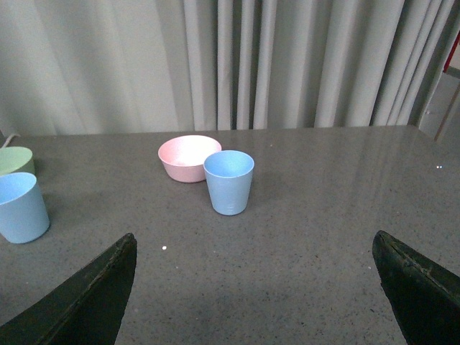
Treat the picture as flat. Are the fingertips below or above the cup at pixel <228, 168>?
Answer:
below
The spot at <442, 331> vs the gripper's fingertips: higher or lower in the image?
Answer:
lower
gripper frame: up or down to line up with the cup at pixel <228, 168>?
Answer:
down
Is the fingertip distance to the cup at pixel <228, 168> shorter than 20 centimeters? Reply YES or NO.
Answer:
NO
